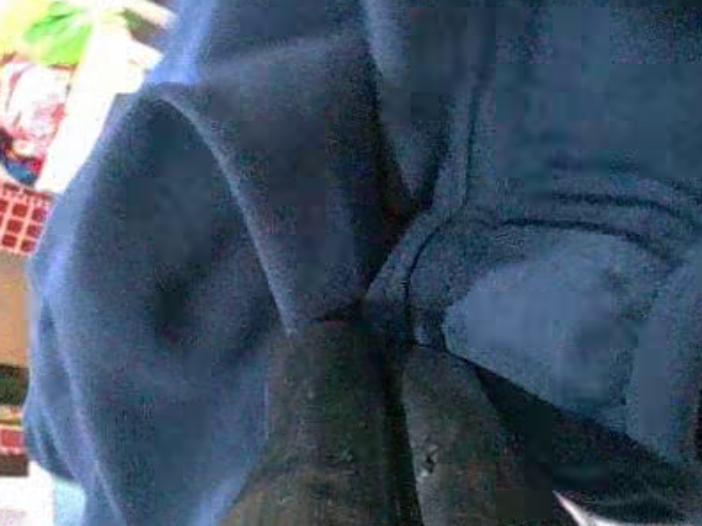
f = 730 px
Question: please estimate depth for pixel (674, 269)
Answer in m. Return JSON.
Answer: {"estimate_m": 0.079}

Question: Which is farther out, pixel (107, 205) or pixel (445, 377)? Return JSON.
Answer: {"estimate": "pixel (107, 205)"}

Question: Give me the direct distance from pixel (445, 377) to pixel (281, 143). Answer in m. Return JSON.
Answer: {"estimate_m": 0.038}

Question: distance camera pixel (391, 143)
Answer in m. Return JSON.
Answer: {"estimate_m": 0.101}

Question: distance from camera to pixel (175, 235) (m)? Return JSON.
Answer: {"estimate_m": 0.103}

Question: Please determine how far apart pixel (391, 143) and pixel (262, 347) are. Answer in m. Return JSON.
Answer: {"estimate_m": 0.035}

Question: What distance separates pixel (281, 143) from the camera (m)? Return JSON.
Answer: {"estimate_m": 0.093}

